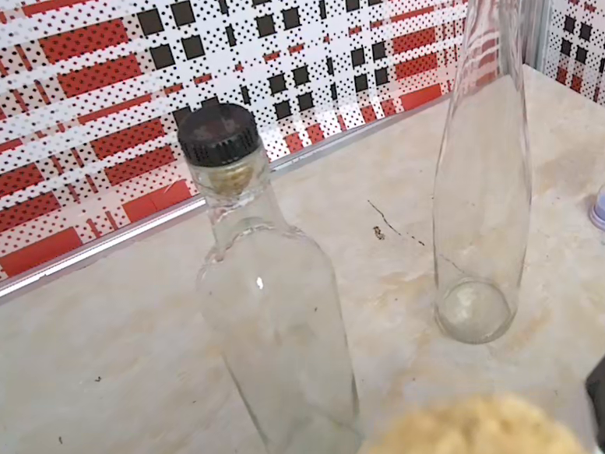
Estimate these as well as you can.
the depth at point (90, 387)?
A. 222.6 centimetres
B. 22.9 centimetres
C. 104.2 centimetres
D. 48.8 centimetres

D

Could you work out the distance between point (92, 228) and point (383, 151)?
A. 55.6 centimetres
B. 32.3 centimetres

B

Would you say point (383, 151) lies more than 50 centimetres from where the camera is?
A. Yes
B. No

A

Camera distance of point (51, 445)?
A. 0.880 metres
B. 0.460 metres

B

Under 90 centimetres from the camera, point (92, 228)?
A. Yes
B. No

A

